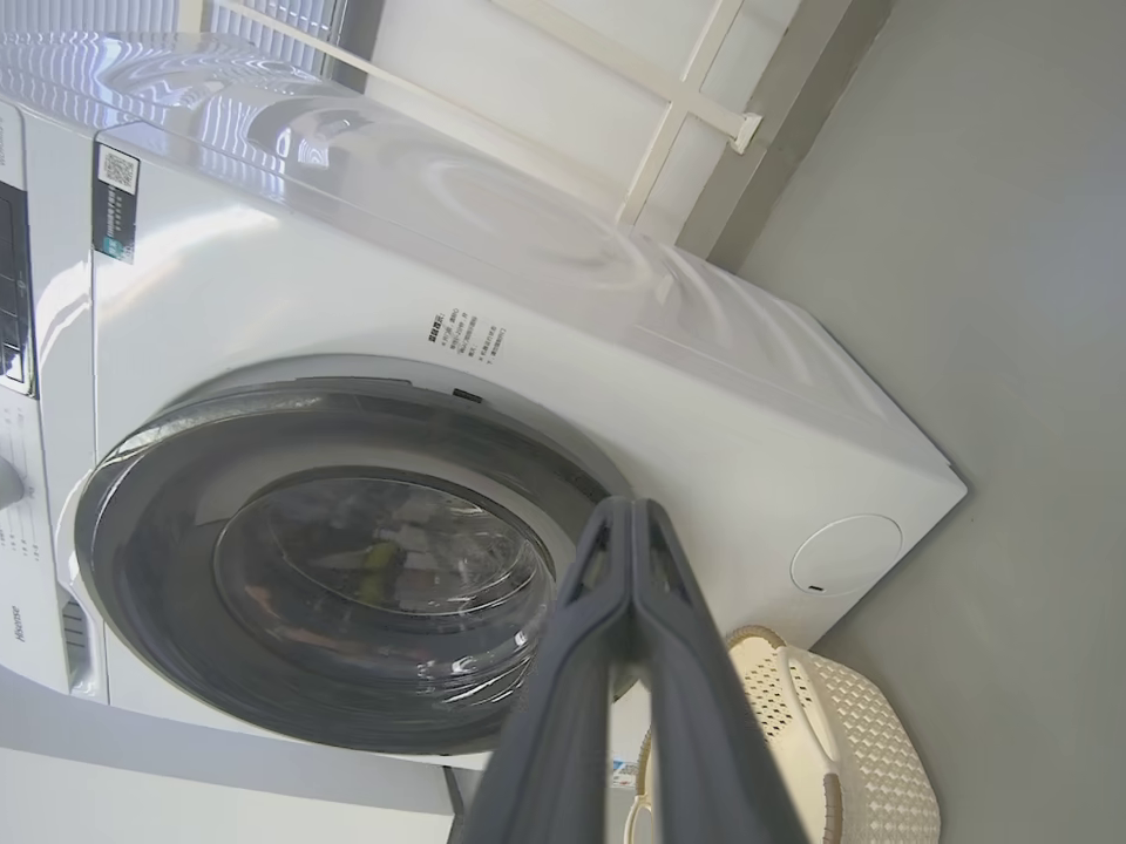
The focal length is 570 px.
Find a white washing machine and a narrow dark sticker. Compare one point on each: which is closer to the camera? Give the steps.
White washing machine: at (313, 361), depth ≈ 37.7 cm
Narrow dark sticker: at (115, 168), depth ≈ 30.8 cm
Depths: 30.8 < 37.7
Closer: narrow dark sticker
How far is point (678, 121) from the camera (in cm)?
99.9
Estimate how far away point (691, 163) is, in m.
1.071
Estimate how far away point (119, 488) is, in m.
0.359
